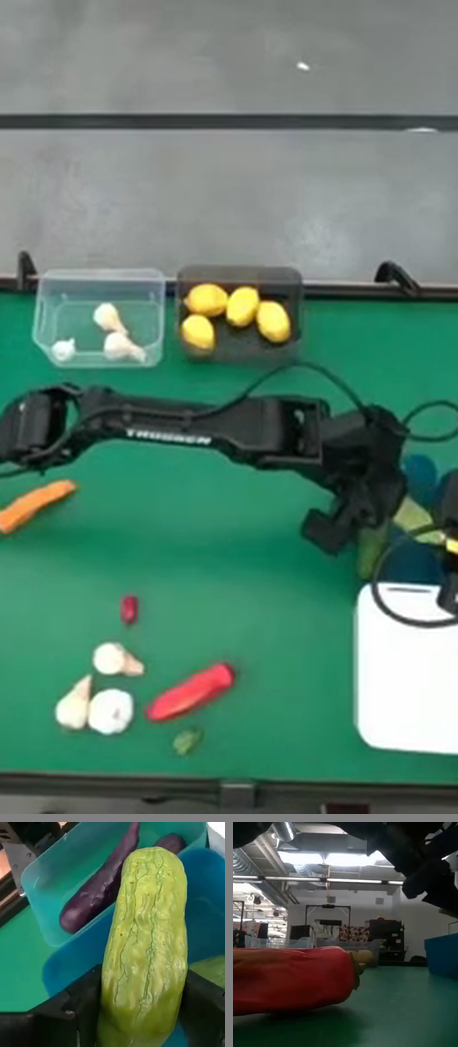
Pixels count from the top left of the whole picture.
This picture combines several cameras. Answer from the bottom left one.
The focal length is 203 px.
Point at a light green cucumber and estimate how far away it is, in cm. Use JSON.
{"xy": [145, 929], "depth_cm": 8.6}
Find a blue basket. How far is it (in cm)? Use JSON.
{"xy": [220, 915], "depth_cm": 21.2}
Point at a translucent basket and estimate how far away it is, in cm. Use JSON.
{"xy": [55, 878], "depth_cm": 26.6}
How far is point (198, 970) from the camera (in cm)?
18.3
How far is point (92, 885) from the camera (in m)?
0.228
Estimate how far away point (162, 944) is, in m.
0.083
